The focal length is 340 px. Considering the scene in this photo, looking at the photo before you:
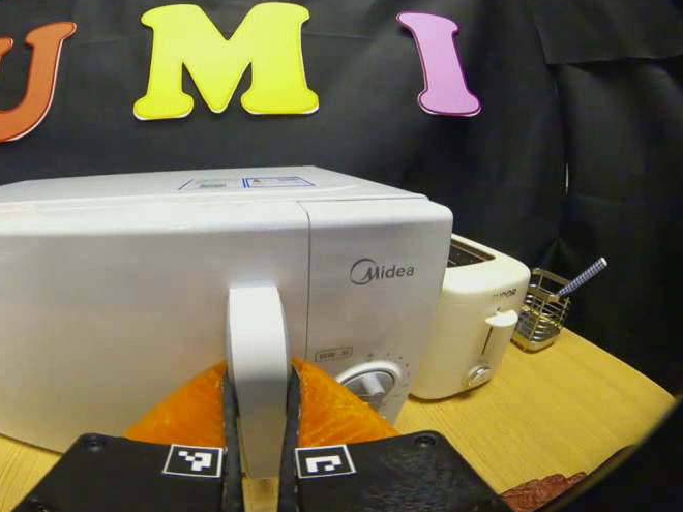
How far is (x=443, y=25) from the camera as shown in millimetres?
567

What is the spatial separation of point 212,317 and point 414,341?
0.107m

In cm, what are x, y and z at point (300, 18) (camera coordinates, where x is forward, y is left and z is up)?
(49.8, 5.0, 53.5)

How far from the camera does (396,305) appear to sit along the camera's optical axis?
0.158m

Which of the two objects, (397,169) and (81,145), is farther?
(397,169)

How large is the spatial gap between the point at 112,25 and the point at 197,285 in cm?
66.8

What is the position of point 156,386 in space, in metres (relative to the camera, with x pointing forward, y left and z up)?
(0.133, 0.085, -0.077)

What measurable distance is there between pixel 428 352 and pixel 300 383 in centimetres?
18.9

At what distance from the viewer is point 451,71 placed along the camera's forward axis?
606mm

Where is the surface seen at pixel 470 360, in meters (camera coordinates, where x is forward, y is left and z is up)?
(0.284, -0.126, -0.113)

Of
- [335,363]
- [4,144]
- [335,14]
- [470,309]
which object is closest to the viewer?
[335,363]

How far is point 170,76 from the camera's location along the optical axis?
45.0 cm

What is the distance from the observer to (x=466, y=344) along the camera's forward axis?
10.83 inches

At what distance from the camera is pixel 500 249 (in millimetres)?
769

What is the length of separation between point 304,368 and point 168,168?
20.32 inches

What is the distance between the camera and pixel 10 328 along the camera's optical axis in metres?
0.099

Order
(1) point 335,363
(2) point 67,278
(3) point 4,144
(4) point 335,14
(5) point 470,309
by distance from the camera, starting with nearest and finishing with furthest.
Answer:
(2) point 67,278
(1) point 335,363
(5) point 470,309
(3) point 4,144
(4) point 335,14

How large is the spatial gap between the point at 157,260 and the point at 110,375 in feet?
0.262

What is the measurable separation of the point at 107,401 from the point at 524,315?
461 mm

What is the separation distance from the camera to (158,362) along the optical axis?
5.07 inches

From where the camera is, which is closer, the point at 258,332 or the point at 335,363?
the point at 258,332

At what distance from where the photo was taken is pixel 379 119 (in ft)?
1.959
